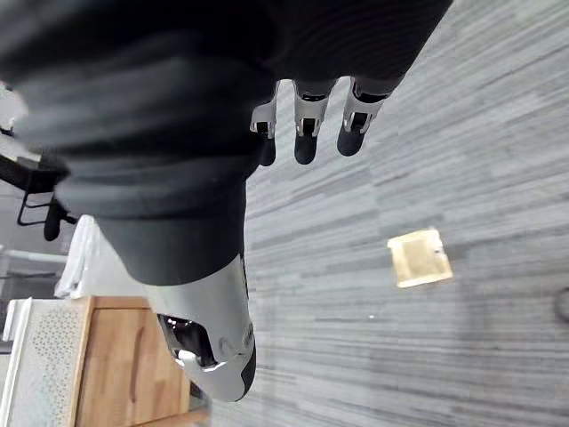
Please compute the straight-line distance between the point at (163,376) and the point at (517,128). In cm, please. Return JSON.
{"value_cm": 116.2}
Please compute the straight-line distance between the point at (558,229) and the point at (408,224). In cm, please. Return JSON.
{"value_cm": 24.3}
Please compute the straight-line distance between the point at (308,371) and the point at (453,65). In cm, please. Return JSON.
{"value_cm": 84.4}
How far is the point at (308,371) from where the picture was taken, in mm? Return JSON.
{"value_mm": 730}
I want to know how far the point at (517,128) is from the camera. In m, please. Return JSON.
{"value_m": 0.504}
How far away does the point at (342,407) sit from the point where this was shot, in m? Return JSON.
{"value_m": 0.636}
